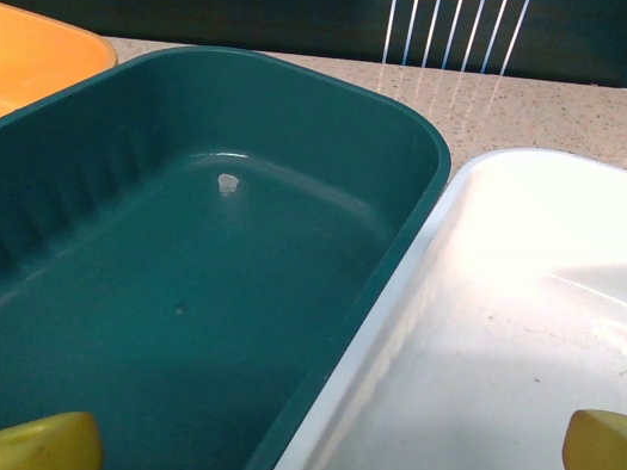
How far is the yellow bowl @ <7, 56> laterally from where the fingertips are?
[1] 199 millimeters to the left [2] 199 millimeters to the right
1
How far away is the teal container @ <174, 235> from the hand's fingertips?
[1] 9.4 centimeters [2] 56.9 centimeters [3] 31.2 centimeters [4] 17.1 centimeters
4
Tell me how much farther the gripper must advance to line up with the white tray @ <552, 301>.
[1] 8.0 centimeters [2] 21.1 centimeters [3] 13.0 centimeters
3
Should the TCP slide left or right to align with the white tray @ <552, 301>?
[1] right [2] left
1
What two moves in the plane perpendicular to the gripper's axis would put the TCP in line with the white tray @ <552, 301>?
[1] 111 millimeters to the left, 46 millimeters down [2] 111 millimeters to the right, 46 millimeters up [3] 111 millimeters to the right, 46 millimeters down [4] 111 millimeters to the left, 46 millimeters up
3
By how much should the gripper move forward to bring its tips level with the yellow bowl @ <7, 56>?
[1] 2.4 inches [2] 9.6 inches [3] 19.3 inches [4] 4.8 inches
2
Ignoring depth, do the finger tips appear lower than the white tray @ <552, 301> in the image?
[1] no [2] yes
2
